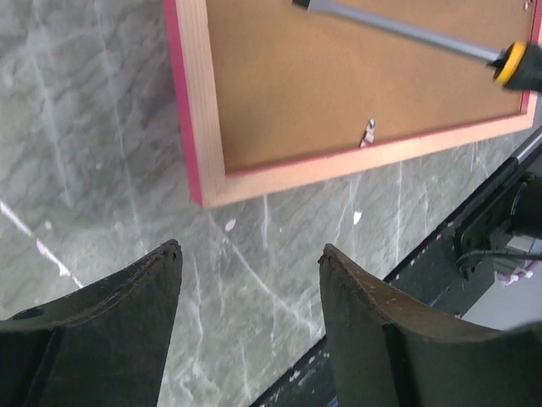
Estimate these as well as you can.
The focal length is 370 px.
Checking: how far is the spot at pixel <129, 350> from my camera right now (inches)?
3.6 in from the camera.
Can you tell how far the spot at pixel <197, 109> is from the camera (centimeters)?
It's about 17.7 cm away.
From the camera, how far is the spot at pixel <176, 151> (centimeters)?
The depth is 19.6 cm.
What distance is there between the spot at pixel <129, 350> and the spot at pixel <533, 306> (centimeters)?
~58.6 cm
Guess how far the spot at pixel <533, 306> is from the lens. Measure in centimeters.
The camera is 50.6 cm from the spot at pixel <533, 306>.
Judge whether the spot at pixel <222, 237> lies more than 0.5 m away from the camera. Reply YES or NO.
NO
